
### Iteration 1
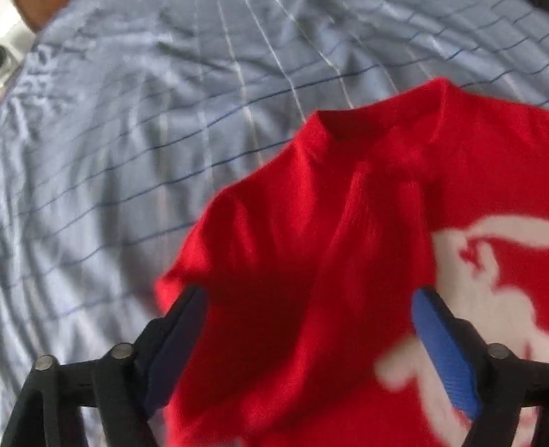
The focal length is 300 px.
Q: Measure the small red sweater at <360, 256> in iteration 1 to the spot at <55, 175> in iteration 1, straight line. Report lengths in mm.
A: approx. 399 millimetres

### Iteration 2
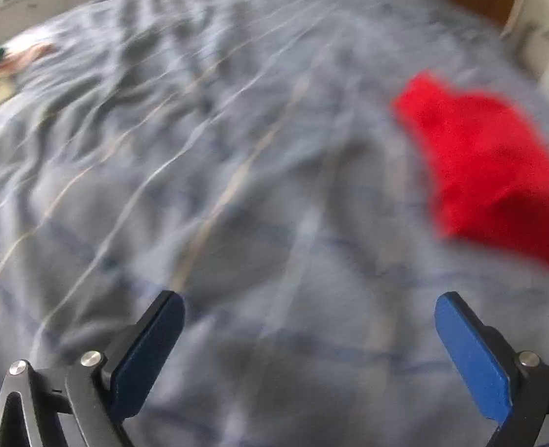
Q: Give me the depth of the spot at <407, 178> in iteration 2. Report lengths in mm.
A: approx. 202 millimetres
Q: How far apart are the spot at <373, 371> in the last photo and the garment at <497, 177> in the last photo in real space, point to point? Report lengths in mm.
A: approx. 170 millimetres
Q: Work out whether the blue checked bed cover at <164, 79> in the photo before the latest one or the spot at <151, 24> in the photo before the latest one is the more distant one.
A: the spot at <151, 24> in the photo before the latest one
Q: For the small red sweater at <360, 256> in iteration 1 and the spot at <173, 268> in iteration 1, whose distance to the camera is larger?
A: the spot at <173, 268> in iteration 1
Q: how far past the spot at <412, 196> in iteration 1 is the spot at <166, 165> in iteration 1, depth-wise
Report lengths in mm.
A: approx. 78 millimetres
